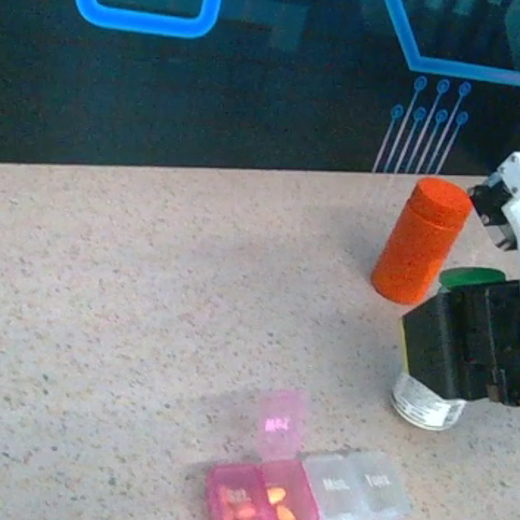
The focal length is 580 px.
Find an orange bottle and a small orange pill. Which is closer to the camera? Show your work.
Orange bottle: pixel (435, 214), depth ≈ 47.4 cm
Small orange pill: pixel (285, 513), depth ≈ 30.7 cm
Depths: 30.7 < 47.4
Closer to the camera: small orange pill
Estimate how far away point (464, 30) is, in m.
0.67
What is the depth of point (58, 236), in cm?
48.1
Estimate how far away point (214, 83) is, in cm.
58.9
